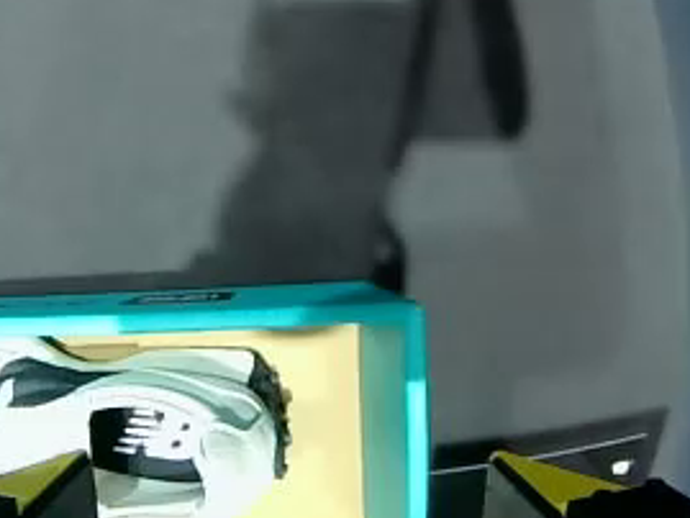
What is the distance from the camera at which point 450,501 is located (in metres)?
0.369

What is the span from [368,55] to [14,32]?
26.2 centimetres

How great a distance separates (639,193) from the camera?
383 millimetres

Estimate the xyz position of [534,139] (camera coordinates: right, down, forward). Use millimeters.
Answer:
(138, -86, 370)

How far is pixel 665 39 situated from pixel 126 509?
20.69 inches

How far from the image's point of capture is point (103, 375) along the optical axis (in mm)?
276

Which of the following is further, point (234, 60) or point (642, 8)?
point (642, 8)

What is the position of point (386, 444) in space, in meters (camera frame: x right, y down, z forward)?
(0.022, 0.098, 0.275)

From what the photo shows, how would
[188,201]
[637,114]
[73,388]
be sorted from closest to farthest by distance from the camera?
[73,388] → [188,201] → [637,114]

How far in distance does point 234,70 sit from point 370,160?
0.109 m

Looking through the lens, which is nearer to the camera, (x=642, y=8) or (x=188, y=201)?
(x=188, y=201)

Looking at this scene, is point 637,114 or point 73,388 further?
point 637,114

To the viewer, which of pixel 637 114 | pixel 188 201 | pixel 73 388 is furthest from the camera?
pixel 637 114

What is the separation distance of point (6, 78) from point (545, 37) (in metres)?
0.401

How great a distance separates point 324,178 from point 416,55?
11.0 centimetres

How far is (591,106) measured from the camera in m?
0.376

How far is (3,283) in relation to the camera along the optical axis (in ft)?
1.073

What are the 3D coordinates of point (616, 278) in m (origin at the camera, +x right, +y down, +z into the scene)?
(0.210, 0.014, 0.381)

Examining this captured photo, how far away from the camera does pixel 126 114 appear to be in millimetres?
335

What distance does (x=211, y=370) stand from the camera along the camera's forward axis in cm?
30.3

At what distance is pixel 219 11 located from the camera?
341mm

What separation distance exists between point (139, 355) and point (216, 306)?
12.4 centimetres

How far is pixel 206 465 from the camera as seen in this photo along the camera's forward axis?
231mm
